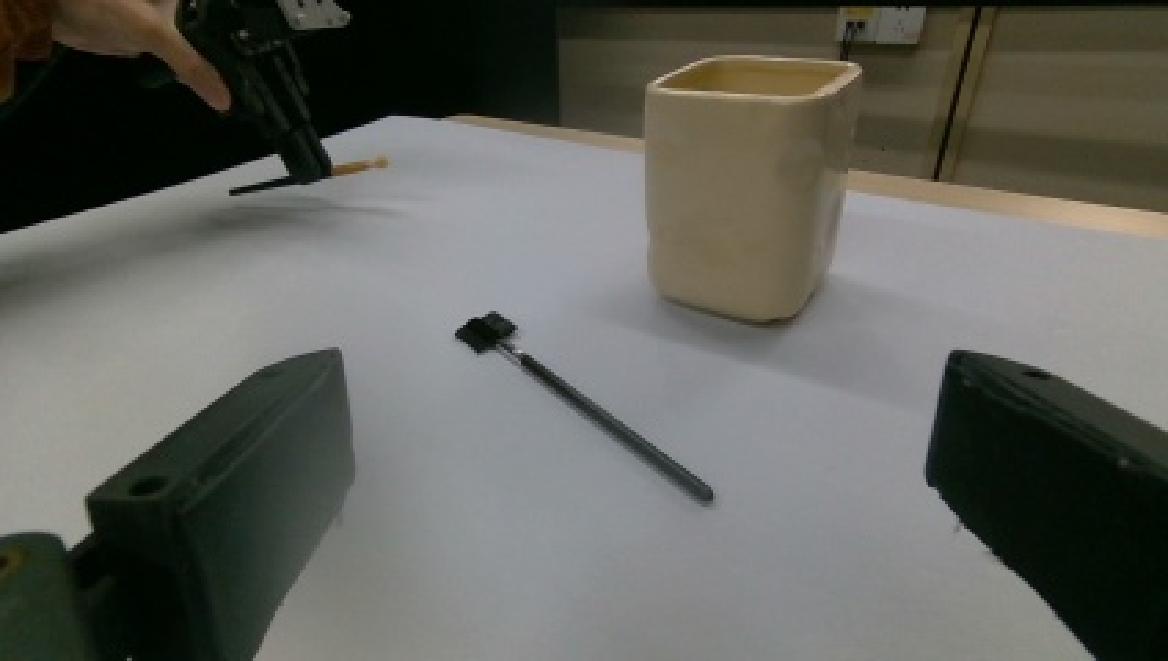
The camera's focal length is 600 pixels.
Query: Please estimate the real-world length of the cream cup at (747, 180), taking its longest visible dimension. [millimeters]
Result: It comes to about 136 mm.
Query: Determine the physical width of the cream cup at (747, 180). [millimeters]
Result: Roughly 96 mm.
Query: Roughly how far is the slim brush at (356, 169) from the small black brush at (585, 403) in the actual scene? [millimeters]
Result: Estimated: 383 mm.
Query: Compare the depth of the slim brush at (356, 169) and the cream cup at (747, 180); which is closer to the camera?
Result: Should be the cream cup.
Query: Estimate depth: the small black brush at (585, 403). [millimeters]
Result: That's 257 mm.
